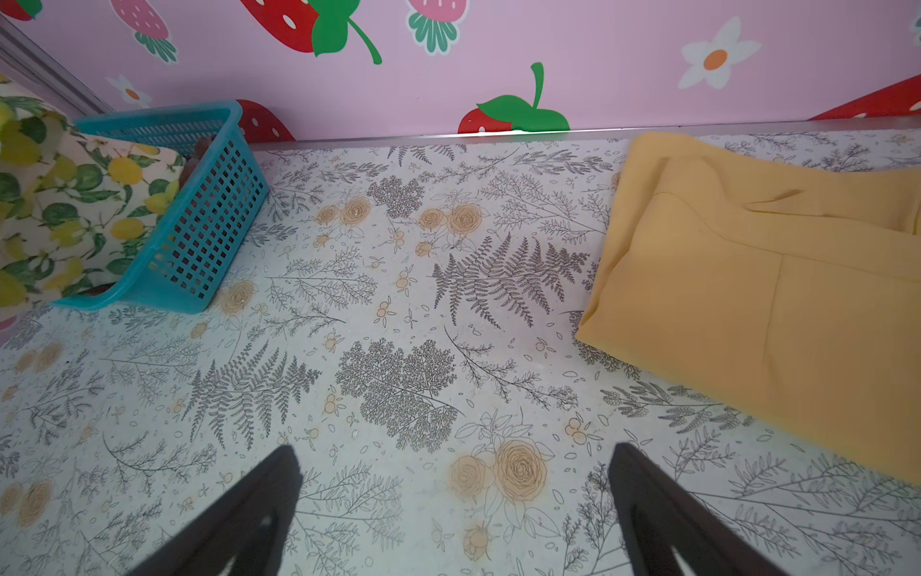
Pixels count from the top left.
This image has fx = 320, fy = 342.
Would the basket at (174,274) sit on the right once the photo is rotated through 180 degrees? Yes
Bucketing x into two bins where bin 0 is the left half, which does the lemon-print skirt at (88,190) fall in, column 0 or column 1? Column 0
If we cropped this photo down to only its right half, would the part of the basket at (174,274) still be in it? No
